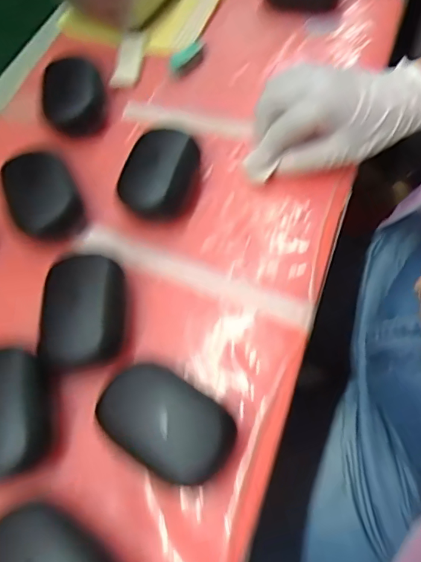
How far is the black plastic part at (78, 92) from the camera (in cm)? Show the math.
Opposite edges: (74, 56), (74, 138)
Physical size ≈ 7.3 cm
Size in pixels = 138 - 56 = 82 px
Focal length ≈ 440 px
Depth = focal length × physical size / size in pixels = 440 × 7.3 / 82 = 39.2 cm
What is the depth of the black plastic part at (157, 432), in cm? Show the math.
Opposite edges: (109, 382), (223, 466)
Physical size ≈ 8.6 cm
Size in pixels = √((223 - 109)² + (466 - 382)²) = 142 px
Depth = focal length × physical size / size in pixels = 440 × 8.6 / 142 = 26.6 cm
